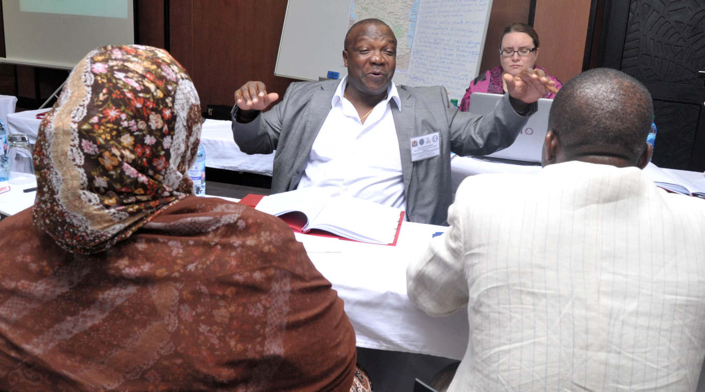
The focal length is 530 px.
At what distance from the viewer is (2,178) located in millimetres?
1951

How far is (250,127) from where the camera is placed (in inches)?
83.6

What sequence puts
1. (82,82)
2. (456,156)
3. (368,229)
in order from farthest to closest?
(456,156) → (368,229) → (82,82)

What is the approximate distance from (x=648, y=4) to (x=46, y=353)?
4.67m

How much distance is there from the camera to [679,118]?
432cm

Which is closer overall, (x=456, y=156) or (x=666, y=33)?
(x=456, y=156)

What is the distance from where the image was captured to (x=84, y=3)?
207 inches

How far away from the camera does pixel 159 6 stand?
17.6 feet

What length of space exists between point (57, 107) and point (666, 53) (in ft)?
15.1

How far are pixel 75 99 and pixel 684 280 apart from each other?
0.96 meters

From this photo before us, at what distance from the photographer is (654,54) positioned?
13.8 ft

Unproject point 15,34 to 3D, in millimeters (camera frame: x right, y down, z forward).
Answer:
(-3464, -1655, 5457)

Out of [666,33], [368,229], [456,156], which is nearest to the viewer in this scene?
[368,229]

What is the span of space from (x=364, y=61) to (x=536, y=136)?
2.72ft

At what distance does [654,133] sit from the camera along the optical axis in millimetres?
2547

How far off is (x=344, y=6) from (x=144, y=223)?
416 centimetres

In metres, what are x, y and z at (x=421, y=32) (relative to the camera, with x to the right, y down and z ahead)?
(0.57, -1.34, 4.36)

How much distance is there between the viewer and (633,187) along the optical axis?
0.85 metres

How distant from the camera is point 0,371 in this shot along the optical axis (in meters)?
0.84

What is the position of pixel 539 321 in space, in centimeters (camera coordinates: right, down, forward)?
(30, 20, 85)

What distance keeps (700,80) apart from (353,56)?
3388 mm

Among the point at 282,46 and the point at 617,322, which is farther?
the point at 282,46

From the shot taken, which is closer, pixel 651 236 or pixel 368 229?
pixel 651 236
